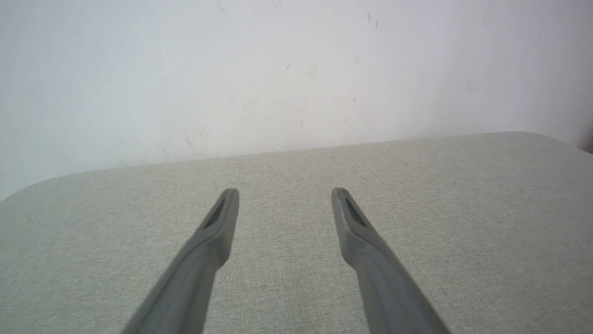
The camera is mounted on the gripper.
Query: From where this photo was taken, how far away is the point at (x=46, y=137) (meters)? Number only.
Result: 0.459
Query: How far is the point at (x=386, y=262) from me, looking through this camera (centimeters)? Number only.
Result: 7.1
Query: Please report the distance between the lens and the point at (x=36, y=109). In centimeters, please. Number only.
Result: 42.6
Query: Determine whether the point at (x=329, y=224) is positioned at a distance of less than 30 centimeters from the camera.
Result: yes
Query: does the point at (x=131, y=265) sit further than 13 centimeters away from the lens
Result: yes
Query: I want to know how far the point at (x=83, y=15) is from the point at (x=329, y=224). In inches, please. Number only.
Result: 20.3
